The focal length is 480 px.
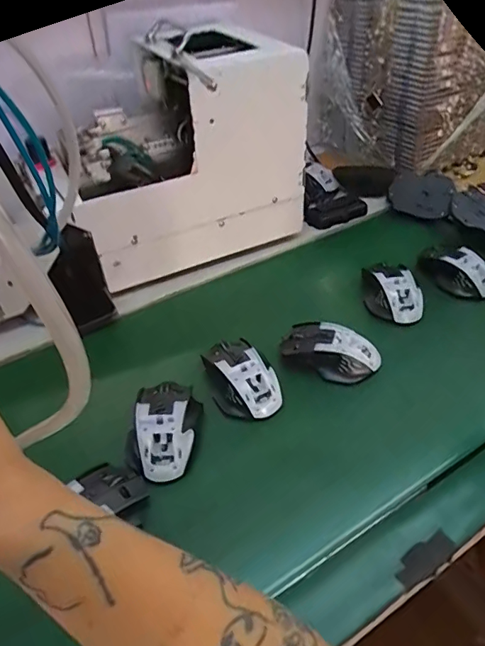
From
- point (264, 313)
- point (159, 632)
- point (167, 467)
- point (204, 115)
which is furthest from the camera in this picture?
point (264, 313)

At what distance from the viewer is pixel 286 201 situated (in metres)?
0.74

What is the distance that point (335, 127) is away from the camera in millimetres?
1018

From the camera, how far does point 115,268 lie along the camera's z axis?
0.66 m

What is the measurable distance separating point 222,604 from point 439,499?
0.857ft

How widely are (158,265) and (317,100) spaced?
55.0 centimetres

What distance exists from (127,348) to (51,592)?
491 mm

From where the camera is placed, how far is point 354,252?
0.87 meters

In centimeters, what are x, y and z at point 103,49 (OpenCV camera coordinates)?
(-22.5, -44.2, 78.1)

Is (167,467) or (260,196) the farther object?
(260,196)

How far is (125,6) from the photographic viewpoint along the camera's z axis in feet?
2.45

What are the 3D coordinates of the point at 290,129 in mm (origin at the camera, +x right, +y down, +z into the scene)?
(66, -269, 670)

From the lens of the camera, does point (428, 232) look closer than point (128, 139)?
No

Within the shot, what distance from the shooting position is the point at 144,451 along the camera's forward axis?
1.596 ft

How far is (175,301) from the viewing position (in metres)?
0.71

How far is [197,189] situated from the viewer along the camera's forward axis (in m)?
0.66

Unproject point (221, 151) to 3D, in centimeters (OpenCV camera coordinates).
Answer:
(-2.8, -22.8, 64.0)

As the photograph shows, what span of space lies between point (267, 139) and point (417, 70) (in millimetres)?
356

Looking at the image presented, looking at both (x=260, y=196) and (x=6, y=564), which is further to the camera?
(x=260, y=196)

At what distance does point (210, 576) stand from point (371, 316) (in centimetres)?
48.0

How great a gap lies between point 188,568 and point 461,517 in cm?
28.3

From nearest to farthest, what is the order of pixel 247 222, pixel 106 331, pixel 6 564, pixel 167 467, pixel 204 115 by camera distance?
pixel 6 564, pixel 167 467, pixel 204 115, pixel 106 331, pixel 247 222

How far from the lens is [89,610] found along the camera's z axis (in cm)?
21.9
